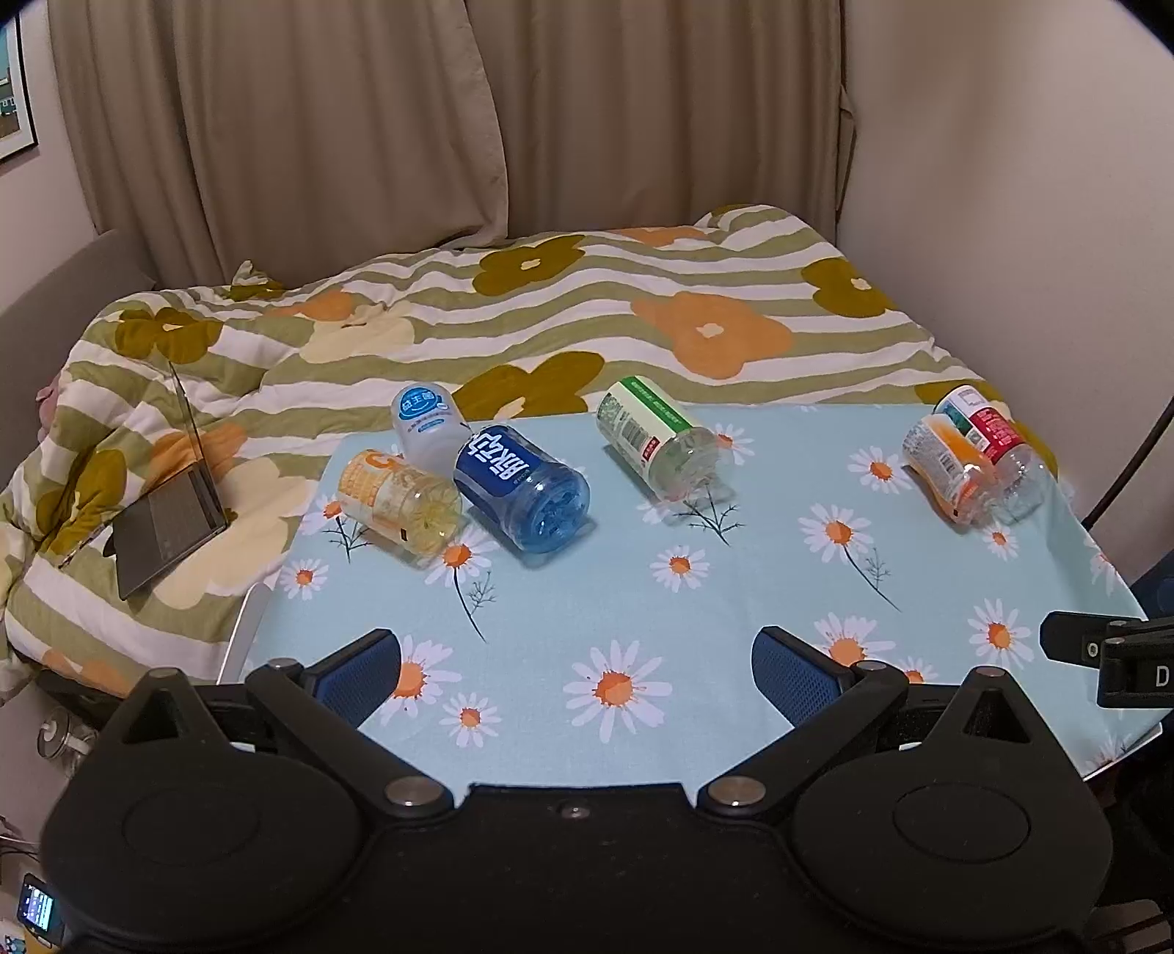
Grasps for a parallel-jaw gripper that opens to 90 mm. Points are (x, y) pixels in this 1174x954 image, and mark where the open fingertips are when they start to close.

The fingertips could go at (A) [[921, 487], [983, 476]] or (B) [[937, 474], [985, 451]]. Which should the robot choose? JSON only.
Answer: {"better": "A", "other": "blocked"}

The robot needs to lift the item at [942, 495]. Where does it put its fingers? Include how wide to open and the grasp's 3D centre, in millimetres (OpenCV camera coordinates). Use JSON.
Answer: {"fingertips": [[937, 509], [1005, 489]], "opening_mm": 90, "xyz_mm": [320, -9, 357]}

